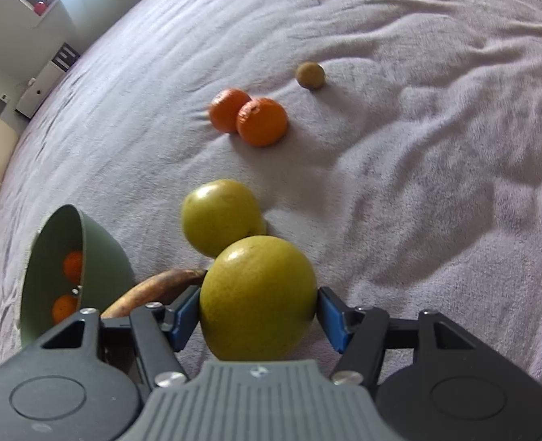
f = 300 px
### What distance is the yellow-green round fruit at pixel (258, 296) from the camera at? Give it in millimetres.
111 millimetres

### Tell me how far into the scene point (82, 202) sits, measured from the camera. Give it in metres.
0.427 metres

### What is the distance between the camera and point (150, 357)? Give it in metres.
0.065 metres

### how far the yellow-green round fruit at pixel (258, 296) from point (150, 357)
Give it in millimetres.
53 millimetres

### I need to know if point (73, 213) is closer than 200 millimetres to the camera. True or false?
false

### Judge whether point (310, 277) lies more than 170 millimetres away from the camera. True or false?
false

